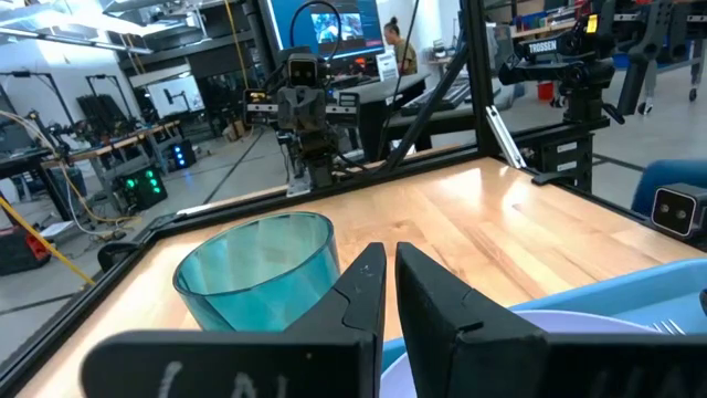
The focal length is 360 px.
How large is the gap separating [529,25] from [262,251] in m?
5.14

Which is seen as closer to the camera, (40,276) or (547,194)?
(547,194)

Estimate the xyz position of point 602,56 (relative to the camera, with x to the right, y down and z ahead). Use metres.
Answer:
(0.502, -0.298, 0.722)

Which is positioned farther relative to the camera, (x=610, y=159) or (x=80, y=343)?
(x=610, y=159)

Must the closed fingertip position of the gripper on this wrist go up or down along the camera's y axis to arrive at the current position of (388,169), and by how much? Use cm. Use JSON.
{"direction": "up", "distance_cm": 8.9}

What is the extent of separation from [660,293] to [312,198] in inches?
22.81

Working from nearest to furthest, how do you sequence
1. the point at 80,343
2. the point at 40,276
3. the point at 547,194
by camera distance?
1. the point at 80,343
2. the point at 547,194
3. the point at 40,276

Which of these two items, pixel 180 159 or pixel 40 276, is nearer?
pixel 40 276

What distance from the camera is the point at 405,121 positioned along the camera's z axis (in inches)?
40.10

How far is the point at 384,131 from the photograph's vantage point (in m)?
1.03

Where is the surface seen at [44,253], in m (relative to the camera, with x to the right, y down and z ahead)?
(-3.019, 0.492, 3.424)

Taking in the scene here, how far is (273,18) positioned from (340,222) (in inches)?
20.91

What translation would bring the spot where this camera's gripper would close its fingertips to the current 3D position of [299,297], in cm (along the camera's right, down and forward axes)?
(-3.7, 2.6, 6.0)

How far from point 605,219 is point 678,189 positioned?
0.08 m

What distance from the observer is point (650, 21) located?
1.829 feet

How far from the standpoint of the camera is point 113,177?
4.09m

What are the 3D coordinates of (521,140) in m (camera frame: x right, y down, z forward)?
(0.359, -0.134, 0.773)

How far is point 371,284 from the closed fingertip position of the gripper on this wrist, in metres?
0.03

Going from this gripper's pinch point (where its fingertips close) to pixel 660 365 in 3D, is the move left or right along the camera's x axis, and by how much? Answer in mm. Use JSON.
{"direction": "right", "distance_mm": 20}

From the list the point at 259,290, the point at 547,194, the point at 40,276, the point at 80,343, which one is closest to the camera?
the point at 259,290

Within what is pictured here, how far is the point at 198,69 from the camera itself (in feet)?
16.31

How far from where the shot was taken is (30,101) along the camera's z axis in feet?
13.91

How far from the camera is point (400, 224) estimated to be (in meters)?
0.56

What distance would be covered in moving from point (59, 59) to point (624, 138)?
6.36 m

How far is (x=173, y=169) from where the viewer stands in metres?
5.21

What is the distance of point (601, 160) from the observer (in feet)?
8.82

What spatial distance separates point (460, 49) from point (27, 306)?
135.16 inches
